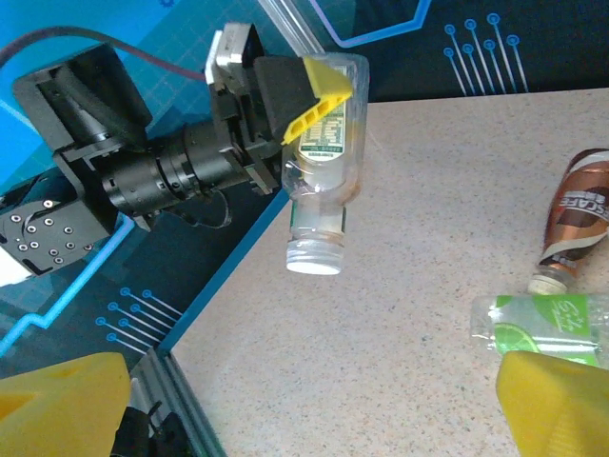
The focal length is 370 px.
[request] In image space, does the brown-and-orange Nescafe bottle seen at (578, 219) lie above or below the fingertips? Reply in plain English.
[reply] The brown-and-orange Nescafe bottle seen at (578, 219) appears above the fingertips in the photo.
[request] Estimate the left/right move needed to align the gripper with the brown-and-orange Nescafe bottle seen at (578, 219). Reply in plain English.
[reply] To line the gripper up with the brown-and-orange Nescafe bottle seen at (578, 219), it needs to move 10.4 inches right.
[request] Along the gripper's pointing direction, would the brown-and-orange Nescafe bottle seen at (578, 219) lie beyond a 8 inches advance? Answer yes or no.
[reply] Yes.
